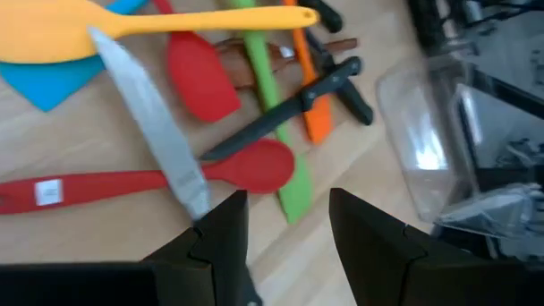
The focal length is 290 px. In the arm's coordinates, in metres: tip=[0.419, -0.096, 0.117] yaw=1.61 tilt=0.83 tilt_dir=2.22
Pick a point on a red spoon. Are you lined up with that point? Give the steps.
Red spoon: at (141, 176)
Going straight down, the gripper lands at: (170, 189)
Gap right in the image ≈ -0.017 m
Gap up in the image ≈ 0.008 m
Image right, in the arm's axes = (cos(yaw), sin(yaw)) = (cos(1.61), sin(1.61)) = (-0.039, 0.999)
Image up, in the arm's axes = (-sin(yaw), cos(yaw)) = (-0.999, -0.039)
Move = gap right · image right + gap up · image up = -0.017 · (-0.039, 0.999) + 0.008 · (-0.999, -0.039) = (-0.007, -0.017) m
Target = tip + move = (0.419, -0.096) + (-0.007, -0.017) = (0.412, -0.113) m
Length of the move = √((-0.007)² + (-0.017)²) = 0.018 m
Lined up (within 0.02 m)? 0.018 < 0.02, so yes
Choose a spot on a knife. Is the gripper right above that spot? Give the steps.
Knife: at (155, 136)
Going straight down, the gripper lands at: (170, 189)
Gap right in the image ≈ -0.011 m
Gap up in the image ≈ 0.032 m
Image right, in the arm's axes = (cos(yaw), sin(yaw)) = (cos(1.61), sin(1.61)) = (-0.039, 0.999)
Image up, in the arm's axes = (-sin(yaw), cos(yaw)) = (-0.999, -0.039)
Move = gap right · image right + gap up · image up = -0.011 · (-0.039, 0.999) + 0.032 · (-0.999, -0.039) = (-0.032, -0.012) m
Target = tip + move = (0.419, -0.096) + (-0.032, -0.012) = (0.387, -0.108) m
Length of the move = √((-0.032)² + (-0.012)²) = 0.034 m
Lined up (within 0.02 m)? 0.034 ≥ 0.02, so no
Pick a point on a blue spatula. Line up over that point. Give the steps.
Blue spatula: at (61, 69)
Going straight down, the gripper lands at: (170, 189)
Gap right in the image ≈ -0.060 m
Gap up in the image ≈ 0.069 m
Image right, in the arm's axes = (cos(yaw), sin(yaw)) = (cos(1.61), sin(1.61)) = (-0.039, 0.999)
Image up, in the arm's axes = (-sin(yaw), cos(yaw)) = (-0.999, -0.039)
Move = gap right · image right + gap up · image up = -0.060 · (-0.039, 0.999) + 0.069 · (-0.999, -0.039) = (-0.067, -0.063) m
Target = tip + move = (0.419, -0.096) + (-0.067, -0.063) = (0.352, -0.159) m
Length of the move = √((-0.067)² + (-0.063)²) = 0.092 m
Lined up before the move (within 0.02 m)? 0.092 ≥ 0.02, so no
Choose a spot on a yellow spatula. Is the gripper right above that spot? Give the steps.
Yellow spatula: at (106, 24)
Going straight down, the gripper lands at: (170, 189)
Gap right in the image ≈ -0.042 m
Gap up in the image ≈ 0.096 m
Image right, in the arm's axes = (cos(yaw), sin(yaw)) = (cos(1.61), sin(1.61)) = (-0.039, 0.999)
Image up, in the arm's axes = (-sin(yaw), cos(yaw)) = (-0.999, -0.039)
Move = gap right · image right + gap up · image up = -0.042 · (-0.039, 0.999) + 0.096 · (-0.999, -0.039) = (-0.094, -0.046) m
Target = tip + move = (0.419, -0.096) + (-0.094, -0.046) = (0.325, -0.142) m
Length of the move = √((-0.094)² + (-0.046)²) = 0.105 m
Lined up (within 0.02 m)? 0.105 ≥ 0.02, so no
